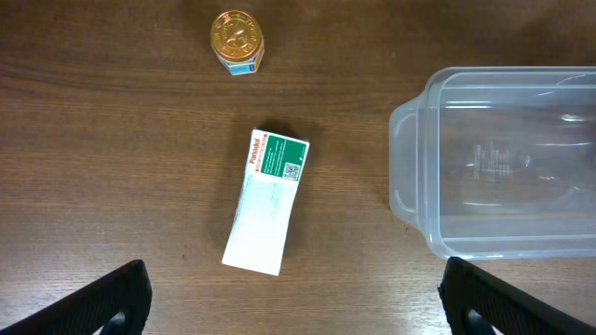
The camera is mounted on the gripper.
Question: Tell me how far into the scene the spot at (553, 173) sits, measured from the camera. (Unit: centimetres) A rough figure will do.
Answer: 32 centimetres

Question: Okay, the spot at (562, 63) versus the spot at (451, 304): which one's closer to the camera?
Answer: the spot at (451, 304)

Question: The spot at (72, 274) is further than the spot at (141, 292) by how much? (Unit: centimetres) A rough figure will do.
Answer: 19 centimetres

Question: What distance separates the spot at (128, 230) from the camera? (Unit: centimetres) A rough figure will do.
Answer: 28 centimetres

Question: Checking: how far is the spot at (562, 63) from the spot at (451, 304)? (Unit: centimetres) A rough figure will do.
Answer: 36 centimetres

Question: Say the depth of the spot at (86, 62). (Unit: centimetres) A rough figure will do.
Answer: 28 centimetres

